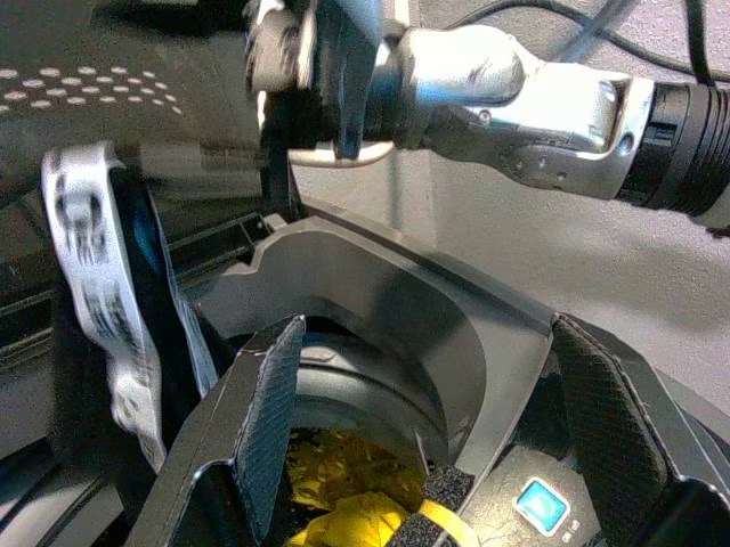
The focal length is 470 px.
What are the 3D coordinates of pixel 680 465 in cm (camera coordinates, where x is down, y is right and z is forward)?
(2.8, 4.5, 6.6)

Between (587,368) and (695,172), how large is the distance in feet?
0.497

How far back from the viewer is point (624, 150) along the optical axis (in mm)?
200

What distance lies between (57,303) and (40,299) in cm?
15.5

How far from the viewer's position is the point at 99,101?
35.0 centimetres

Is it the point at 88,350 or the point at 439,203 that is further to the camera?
the point at 439,203

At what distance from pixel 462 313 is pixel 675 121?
0.157 metres

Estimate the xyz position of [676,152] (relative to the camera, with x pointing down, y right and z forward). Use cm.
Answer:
(-5.1, 12.9, 19.3)

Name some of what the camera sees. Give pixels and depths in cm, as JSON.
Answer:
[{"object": "hanging garment", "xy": [97, 275], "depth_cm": 21.8}]

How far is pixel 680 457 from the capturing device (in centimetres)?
6.7

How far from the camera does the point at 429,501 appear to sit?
0.582 feet

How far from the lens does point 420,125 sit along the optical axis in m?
0.208

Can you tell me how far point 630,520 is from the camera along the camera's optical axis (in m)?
0.073

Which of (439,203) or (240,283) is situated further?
(439,203)

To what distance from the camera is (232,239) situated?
0.425 m

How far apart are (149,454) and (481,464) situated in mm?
183

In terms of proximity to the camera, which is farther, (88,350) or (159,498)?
(88,350)

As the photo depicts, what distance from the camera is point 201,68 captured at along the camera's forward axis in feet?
1.269
